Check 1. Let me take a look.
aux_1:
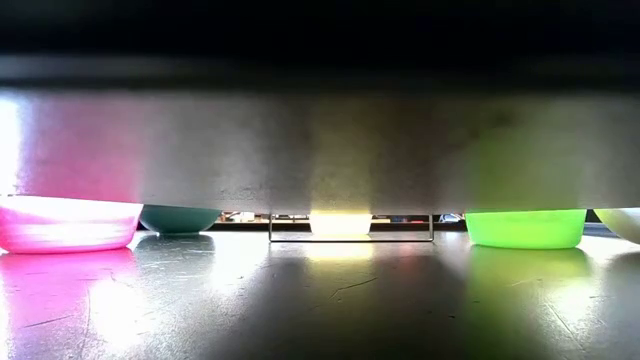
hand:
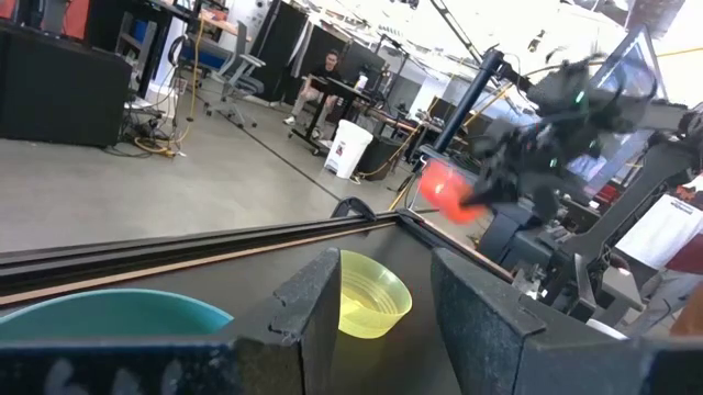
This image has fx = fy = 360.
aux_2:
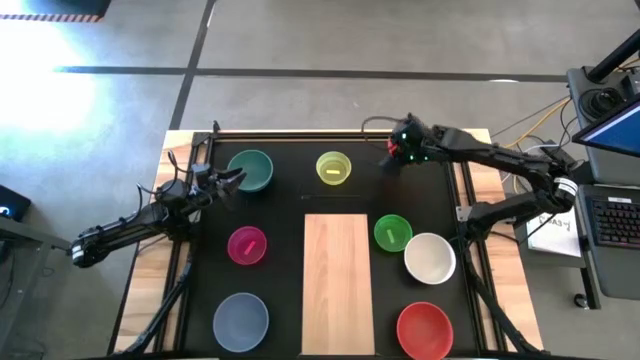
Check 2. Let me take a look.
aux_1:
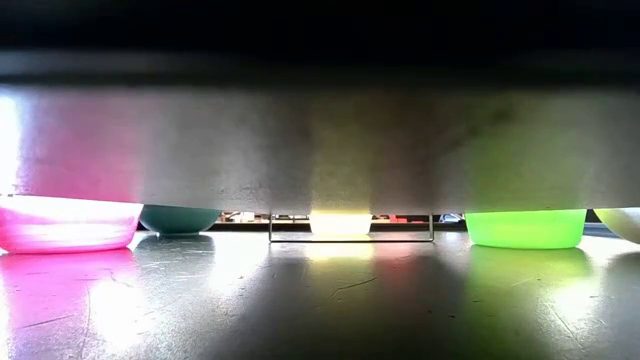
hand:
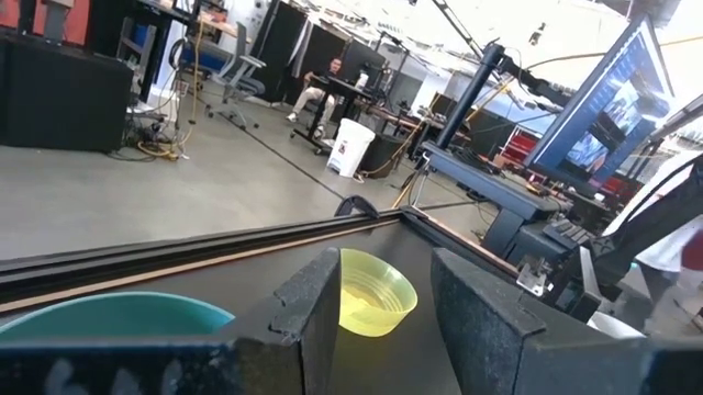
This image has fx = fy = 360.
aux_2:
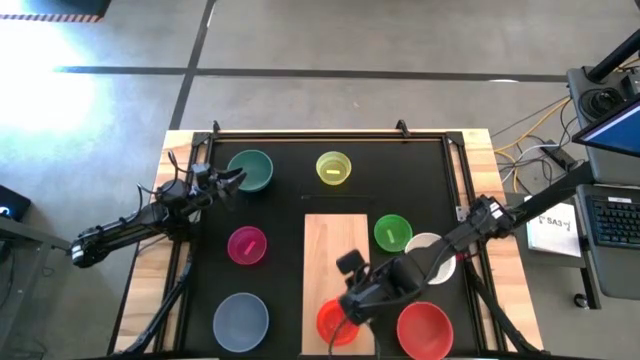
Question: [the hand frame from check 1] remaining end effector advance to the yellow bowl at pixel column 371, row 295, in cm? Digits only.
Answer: 29.5

